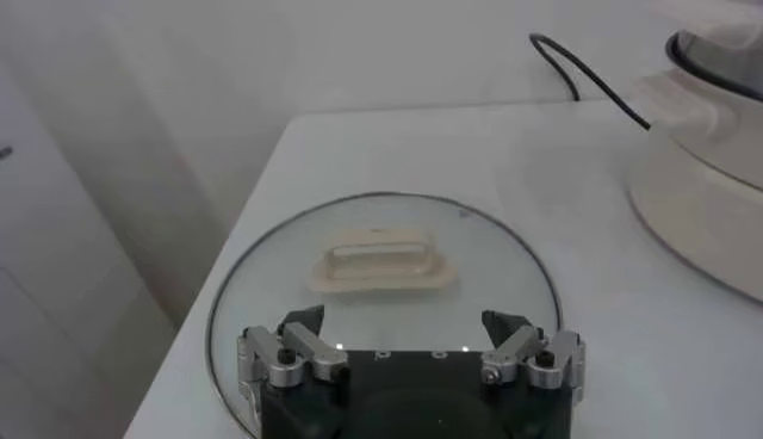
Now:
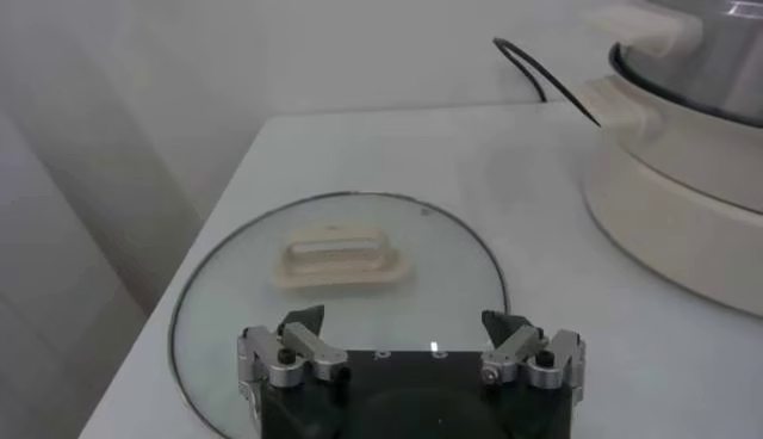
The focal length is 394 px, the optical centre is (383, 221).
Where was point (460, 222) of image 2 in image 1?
[502, 225]
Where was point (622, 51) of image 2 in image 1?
[682, 45]
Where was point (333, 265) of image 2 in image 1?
[376, 269]
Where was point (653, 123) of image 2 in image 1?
[726, 121]
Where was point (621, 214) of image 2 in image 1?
[678, 218]
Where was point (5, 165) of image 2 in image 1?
[37, 163]
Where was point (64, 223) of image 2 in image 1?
[93, 222]
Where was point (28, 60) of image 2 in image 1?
[59, 59]
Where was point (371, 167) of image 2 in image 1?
[404, 167]
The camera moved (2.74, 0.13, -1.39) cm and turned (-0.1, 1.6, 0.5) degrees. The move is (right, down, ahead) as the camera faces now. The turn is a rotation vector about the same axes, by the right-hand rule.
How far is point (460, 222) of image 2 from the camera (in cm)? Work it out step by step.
Same point in image 1: (502, 225)
Lens distortion: small
Corrected for the turn = (502, 225) rotated by (0.1, -1.6, -0.5) degrees = (490, 223)
Shift in x = 490 - 460 = 30 px
Pixels from centre = 490 - 383 = 107 px
Depth = (focal length · move right - pixels from centre · move ahead) / shift = (394 · 2.74 - 107 · (-1.39)) / 30 = (1079.56 - (-148.73)) / 30 = 1228.29 / 30 = 40.9 cm
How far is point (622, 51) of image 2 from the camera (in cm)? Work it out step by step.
Same point in image 1: (682, 45)
Lens distortion: small
Corrected for the turn = (682, 45) rotated by (0.1, -1.6, -0.5) degrees = (664, 45)
Shift in x = 664 - 622 = 42 px
Pixels from centre = 664 - 383 = 281 px
Depth = (focal length · move right - pixels from centre · move ahead) / shift = (394 · 2.74 - 281 · (-1.39)) / 42 = (1079.56 - (-390.59)) / 42 = 1470.15 / 42 = 35.0 cm
